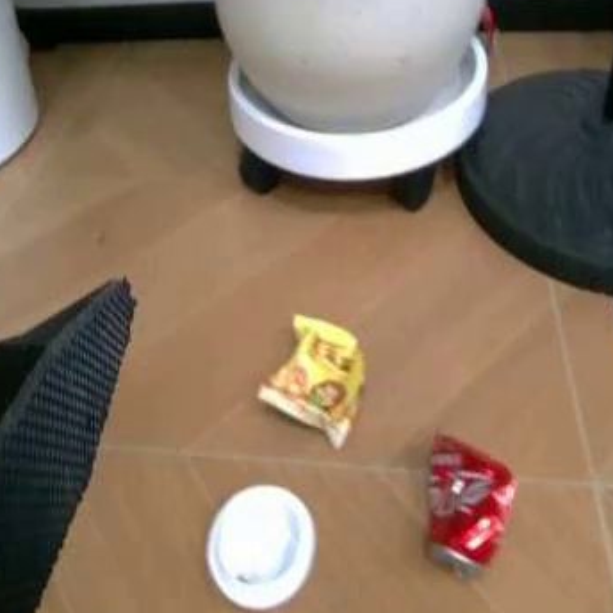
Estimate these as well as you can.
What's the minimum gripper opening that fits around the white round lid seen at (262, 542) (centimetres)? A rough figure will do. 10 centimetres.
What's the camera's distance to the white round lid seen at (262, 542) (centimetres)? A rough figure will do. 51 centimetres.
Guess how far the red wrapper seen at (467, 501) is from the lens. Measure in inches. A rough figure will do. 19 inches.
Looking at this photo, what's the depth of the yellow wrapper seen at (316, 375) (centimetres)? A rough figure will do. 62 centimetres.
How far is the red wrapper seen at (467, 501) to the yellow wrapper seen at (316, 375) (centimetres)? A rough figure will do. 20 centimetres.
